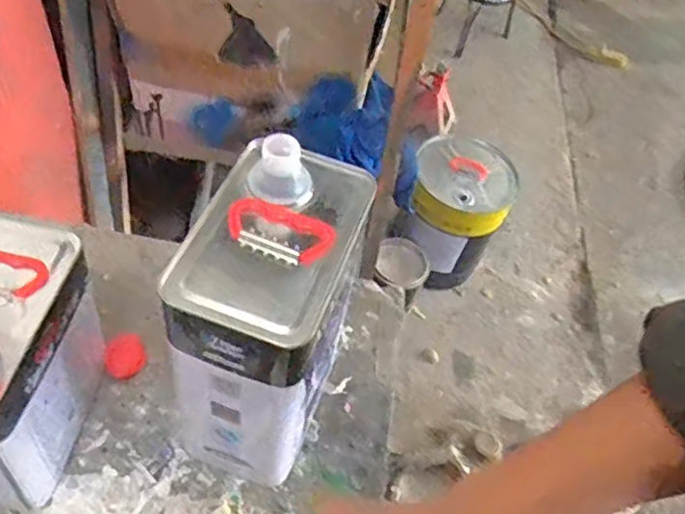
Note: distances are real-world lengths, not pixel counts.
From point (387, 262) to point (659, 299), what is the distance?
2.569 feet

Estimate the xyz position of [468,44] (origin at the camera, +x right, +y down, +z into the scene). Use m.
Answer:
(0.477, -0.806, 2.450)

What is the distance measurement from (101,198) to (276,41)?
1.378ft

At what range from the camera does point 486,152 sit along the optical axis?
1.661m

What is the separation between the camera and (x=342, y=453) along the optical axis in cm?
62.3

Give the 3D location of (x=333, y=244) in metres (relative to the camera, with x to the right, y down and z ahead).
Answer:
(-0.006, -0.008, 0.449)

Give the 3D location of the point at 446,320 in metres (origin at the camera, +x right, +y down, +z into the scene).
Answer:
(0.275, 0.166, 1.700)

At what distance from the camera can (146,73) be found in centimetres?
93.0

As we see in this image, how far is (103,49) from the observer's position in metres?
0.920

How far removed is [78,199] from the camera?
102.2cm

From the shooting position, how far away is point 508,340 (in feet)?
5.644

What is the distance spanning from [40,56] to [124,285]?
0.397 metres

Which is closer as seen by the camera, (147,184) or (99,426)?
(99,426)

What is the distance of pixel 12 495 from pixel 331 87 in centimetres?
64.1

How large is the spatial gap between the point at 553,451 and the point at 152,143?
855 mm

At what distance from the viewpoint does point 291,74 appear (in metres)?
0.895

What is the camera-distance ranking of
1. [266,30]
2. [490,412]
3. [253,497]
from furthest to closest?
1. [490,412]
2. [266,30]
3. [253,497]

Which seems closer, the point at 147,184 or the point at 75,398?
the point at 75,398

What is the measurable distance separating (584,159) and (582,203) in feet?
0.748

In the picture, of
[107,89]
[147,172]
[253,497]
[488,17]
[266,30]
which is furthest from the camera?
[488,17]

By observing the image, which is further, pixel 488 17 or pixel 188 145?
pixel 488 17

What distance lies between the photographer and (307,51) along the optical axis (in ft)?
2.867

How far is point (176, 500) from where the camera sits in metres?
0.578
